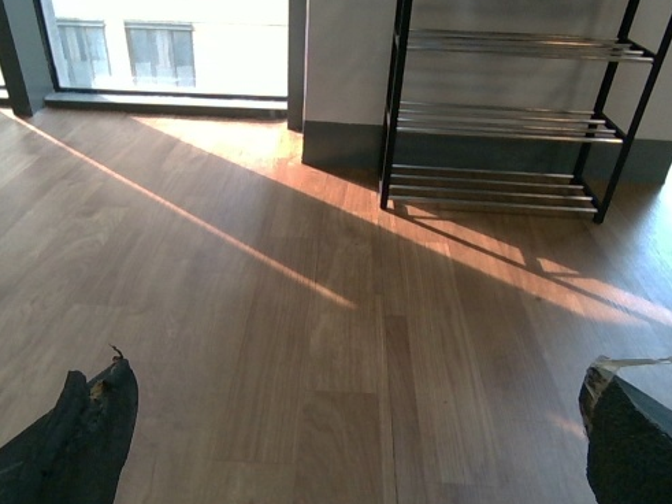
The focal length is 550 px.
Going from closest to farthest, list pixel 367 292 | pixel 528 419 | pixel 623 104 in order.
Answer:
pixel 528 419
pixel 367 292
pixel 623 104

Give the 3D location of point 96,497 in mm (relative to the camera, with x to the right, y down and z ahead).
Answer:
(-37, 38, 81)

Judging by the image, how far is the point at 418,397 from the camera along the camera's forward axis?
2.440 feet

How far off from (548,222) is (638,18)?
45.1 cm

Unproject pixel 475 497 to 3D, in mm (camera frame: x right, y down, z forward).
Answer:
(160, 283, 629)

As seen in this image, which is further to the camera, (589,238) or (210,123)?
(210,123)

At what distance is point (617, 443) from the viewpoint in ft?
0.288

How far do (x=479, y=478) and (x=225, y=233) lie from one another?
25.74 inches

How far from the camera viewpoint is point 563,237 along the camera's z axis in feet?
3.688

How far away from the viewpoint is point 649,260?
41.74 inches

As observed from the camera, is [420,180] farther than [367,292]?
Yes

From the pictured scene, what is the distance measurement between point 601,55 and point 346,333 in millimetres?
841

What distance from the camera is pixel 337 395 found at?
2.428 feet

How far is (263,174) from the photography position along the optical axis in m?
1.318

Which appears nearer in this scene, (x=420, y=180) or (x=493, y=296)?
(x=493, y=296)

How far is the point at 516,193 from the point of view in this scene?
128.1cm

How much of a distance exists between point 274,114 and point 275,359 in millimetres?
974

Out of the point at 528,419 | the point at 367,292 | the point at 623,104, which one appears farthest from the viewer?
the point at 623,104

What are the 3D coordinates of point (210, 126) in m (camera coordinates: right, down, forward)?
(-0.365, -0.361, 1.568)

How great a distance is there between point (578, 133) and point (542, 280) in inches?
18.48

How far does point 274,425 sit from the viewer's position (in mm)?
692

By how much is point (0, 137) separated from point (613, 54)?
1.531 metres

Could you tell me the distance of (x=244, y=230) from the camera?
1087mm
